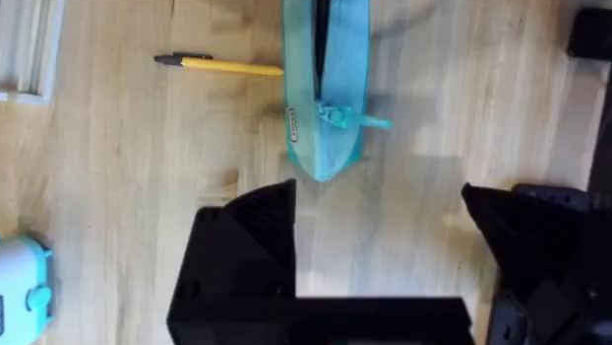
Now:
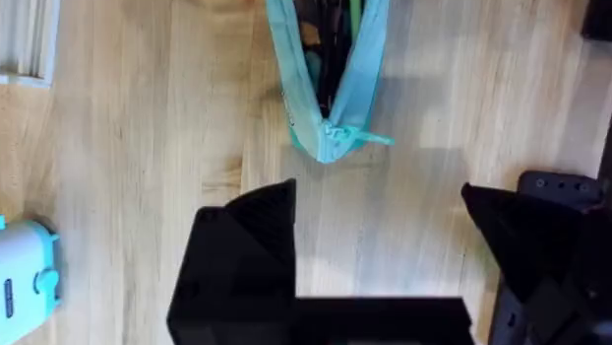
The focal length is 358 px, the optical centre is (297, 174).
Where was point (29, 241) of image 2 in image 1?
[22, 257]
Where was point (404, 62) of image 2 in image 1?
[398, 80]
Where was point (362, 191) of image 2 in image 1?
[358, 205]
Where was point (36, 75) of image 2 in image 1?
[36, 92]
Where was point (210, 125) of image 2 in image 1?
[207, 141]
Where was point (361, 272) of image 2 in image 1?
[357, 287]
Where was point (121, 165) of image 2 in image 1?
[118, 180]
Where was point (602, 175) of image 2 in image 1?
[592, 188]
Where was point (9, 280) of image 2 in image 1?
[0, 297]
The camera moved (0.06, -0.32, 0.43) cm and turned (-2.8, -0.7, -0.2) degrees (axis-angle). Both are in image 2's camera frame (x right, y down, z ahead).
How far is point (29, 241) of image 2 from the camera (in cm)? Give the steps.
Same point in image 1: (22, 257)
Lens distortion: small
With the camera's turn undone = (22, 257) rotated by (2.8, 0.7, 0.2) degrees = (31, 237)
Shift in y = 237 - 241 = -4 px, too small to triangulate
Estimated depth: about 40.7 cm
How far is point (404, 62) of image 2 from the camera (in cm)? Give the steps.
Same point in image 1: (398, 80)
Lens distortion: small
With the camera's turn undone = (398, 80) rotated by (2.8, 0.7, 0.2) degrees = (405, 61)
Shift in x = 405 - 404 = 1 px, too small to triangulate
Estimated depth: about 36.7 cm
